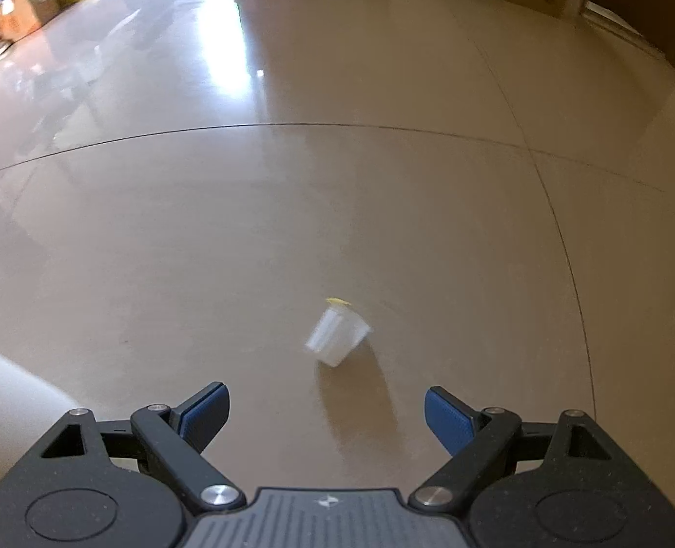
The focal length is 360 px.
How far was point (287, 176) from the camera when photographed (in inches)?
14.05

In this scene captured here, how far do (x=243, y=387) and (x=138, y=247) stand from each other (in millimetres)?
180

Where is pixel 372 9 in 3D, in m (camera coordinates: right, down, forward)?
(0.071, -0.553, 0.597)

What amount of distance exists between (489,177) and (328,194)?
0.178 meters

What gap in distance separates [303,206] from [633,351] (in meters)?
0.370

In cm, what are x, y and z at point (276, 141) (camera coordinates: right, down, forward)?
(-6.8, -14.9, 38.2)

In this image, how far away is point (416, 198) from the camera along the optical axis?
1.134ft

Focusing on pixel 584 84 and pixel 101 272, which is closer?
pixel 101 272

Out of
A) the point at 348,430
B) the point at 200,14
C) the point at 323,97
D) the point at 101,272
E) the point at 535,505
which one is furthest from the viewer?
the point at 200,14

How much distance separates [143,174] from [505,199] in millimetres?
403

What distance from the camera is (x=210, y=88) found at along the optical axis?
0.442 metres

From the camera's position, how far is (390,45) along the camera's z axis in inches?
20.04

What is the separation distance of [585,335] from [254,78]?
51.5 cm

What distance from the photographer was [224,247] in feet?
1.042

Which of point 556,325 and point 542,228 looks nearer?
point 556,325

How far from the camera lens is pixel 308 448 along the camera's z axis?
24.1 centimetres

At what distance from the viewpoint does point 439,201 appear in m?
0.344

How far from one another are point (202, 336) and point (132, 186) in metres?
0.211

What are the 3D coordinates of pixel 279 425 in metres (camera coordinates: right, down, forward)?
(-0.043, 0.112, 0.249)

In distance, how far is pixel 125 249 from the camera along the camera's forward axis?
0.319m

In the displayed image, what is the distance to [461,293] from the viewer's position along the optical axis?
298 mm

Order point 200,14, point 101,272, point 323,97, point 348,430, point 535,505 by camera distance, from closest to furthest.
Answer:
point 535,505 → point 348,430 → point 101,272 → point 323,97 → point 200,14
